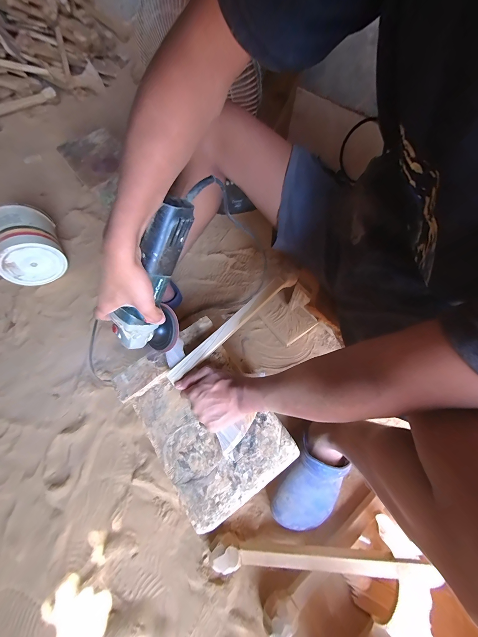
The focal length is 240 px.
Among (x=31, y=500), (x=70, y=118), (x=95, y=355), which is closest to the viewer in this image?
(x=31, y=500)

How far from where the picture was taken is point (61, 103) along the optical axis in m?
1.265

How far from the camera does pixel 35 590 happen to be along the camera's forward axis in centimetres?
47.6

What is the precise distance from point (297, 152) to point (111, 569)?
0.895 meters

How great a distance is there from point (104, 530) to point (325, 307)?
664mm

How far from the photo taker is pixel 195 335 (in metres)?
0.528

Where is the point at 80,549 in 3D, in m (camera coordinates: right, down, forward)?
(-0.330, 0.482, 0.509)

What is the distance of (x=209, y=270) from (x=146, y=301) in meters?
0.495

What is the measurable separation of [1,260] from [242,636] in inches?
41.28

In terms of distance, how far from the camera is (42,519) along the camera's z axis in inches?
21.13

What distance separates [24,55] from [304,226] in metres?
1.723

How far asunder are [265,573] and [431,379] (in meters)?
0.548

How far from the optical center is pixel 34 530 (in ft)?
1.724

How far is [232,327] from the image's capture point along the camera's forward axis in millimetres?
501

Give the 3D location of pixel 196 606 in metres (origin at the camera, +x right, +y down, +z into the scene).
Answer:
(-0.081, 0.542, 0.458)

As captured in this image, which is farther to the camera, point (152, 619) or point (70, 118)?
point (70, 118)

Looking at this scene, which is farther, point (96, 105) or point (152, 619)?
point (96, 105)

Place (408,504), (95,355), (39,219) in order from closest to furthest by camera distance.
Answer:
1. (408,504)
2. (95,355)
3. (39,219)

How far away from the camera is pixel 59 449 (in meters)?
0.598

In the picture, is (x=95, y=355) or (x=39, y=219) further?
(x=39, y=219)

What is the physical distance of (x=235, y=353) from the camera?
0.681m

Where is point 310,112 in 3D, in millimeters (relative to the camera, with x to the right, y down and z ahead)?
(191, -554, 655)

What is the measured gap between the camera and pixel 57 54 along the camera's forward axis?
1.269 m
